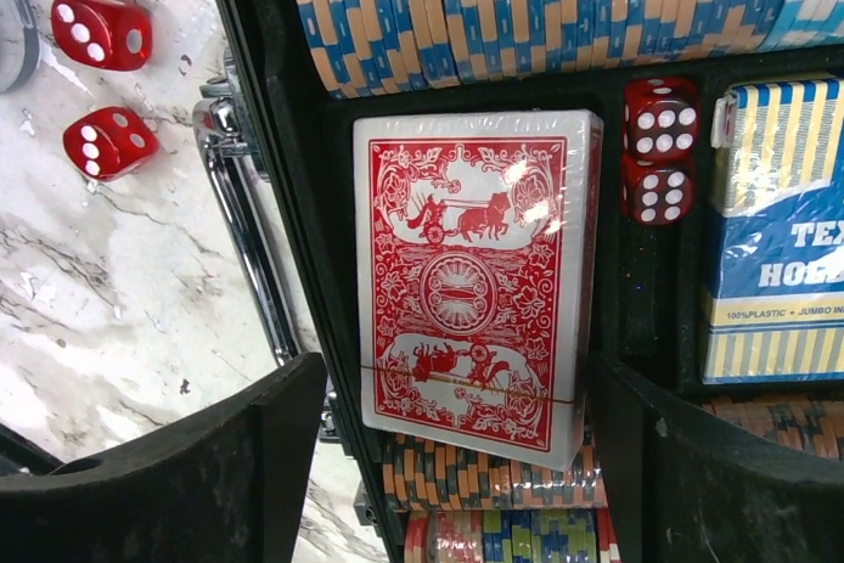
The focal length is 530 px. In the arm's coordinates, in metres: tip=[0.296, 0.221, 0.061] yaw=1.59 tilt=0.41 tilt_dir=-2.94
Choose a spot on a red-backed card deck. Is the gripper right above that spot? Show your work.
Red-backed card deck: pixel (474, 181)
Where the gripper would land: (457, 361)
Gap right in the image ≈ 0.005 m
Gap up in the image ≈ 0.050 m
Image right, in the arm's axes = (cos(yaw), sin(yaw)) = (cos(1.59), sin(1.59)) = (-0.019, 1.000)
Image up, in the arm's axes = (-sin(yaw), cos(yaw)) = (-1.000, -0.019)
Move = gap right * image right + gap up * image up = 0.005 * (-0.019, 1.000) + 0.050 * (-1.000, -0.019) = (-0.050, 0.004) m
Target = tip + move = (0.296, 0.221) + (-0.050, 0.004) = (0.246, 0.225) m
Length of the move = sqrt((-0.050)^2 + 0.004^2) = 0.050 m
Lined up (within 0.02 m)? 0.050 >= 0.02, so no
